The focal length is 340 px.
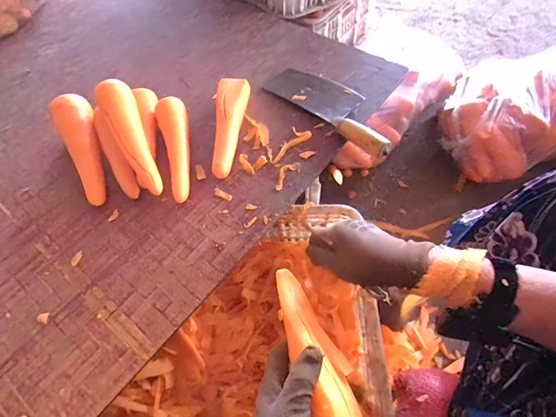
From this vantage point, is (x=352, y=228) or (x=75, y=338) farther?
(x=75, y=338)

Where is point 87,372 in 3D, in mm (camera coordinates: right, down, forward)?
(-225, 195, 405)

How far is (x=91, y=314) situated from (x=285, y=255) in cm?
33.6

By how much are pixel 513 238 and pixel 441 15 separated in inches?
45.65

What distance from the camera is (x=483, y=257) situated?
13.56 inches

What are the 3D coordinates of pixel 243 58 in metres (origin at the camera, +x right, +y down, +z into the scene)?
(-0.069, -0.300, 0.682)

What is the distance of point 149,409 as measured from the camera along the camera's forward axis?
51.8 centimetres

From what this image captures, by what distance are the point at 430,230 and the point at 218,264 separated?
600mm

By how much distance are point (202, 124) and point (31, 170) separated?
0.297 meters

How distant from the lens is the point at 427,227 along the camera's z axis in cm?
85.3

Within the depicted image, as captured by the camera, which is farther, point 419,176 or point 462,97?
point 419,176

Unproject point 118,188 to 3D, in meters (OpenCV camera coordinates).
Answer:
(-0.245, -0.031, 0.527)

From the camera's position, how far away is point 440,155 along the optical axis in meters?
0.945

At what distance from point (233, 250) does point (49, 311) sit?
251mm

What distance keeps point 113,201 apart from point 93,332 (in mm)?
191

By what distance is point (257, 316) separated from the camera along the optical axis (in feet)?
2.037

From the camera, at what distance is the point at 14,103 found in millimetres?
662

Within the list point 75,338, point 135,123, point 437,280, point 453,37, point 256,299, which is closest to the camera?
point 437,280

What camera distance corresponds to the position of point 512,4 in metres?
1.232

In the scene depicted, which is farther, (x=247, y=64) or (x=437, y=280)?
(x=247, y=64)

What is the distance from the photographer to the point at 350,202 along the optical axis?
0.906 meters

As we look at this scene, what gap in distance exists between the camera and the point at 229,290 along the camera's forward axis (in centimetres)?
63.3

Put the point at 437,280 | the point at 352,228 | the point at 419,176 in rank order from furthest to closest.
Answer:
the point at 419,176 → the point at 352,228 → the point at 437,280
